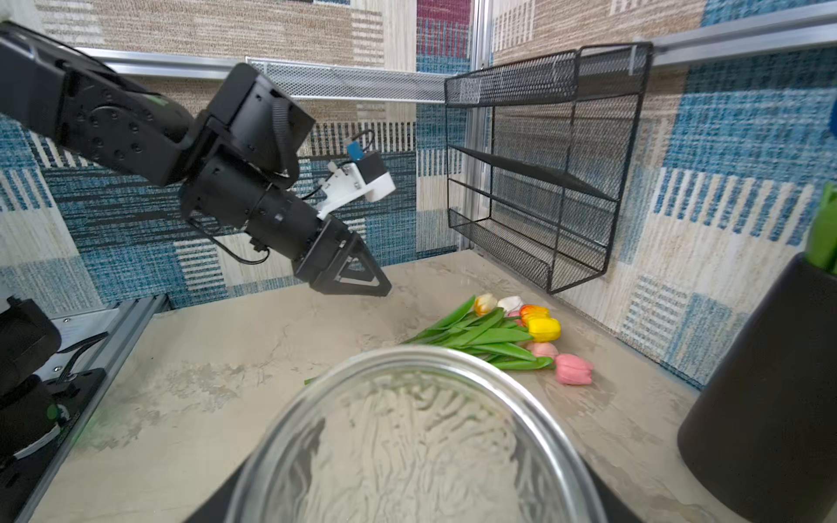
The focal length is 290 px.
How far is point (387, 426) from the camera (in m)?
0.097
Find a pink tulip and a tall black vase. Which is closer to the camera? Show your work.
Pink tulip: at (573, 369), depth ≈ 38.1 cm
Tall black vase: at (757, 436), depth ≈ 24.3 cm
Depths: 24.3 < 38.1
Answer: tall black vase
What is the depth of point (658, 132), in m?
0.414
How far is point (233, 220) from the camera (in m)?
0.263
